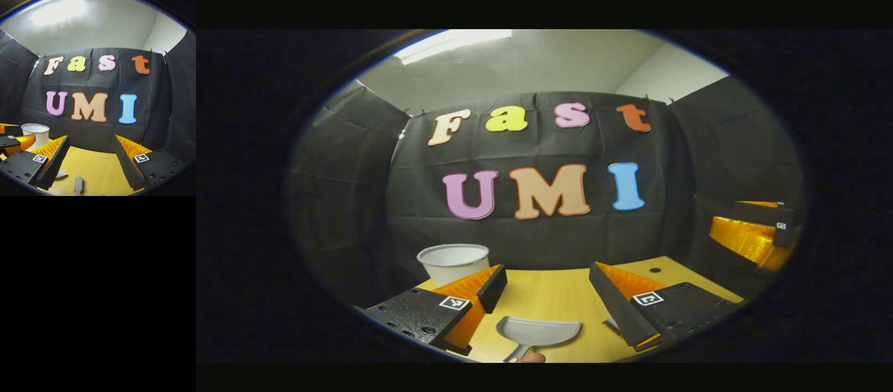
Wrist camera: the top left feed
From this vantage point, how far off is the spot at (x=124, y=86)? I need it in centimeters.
~56.5 centimeters.
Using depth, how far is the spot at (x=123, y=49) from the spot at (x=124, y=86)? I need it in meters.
~0.425 meters.
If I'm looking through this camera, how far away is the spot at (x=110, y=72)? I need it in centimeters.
~61.5 centimeters.
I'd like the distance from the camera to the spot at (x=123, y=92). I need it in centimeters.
~55.4 centimeters.
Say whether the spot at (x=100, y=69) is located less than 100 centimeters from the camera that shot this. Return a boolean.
True
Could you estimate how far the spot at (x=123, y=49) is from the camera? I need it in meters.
~0.671 meters.
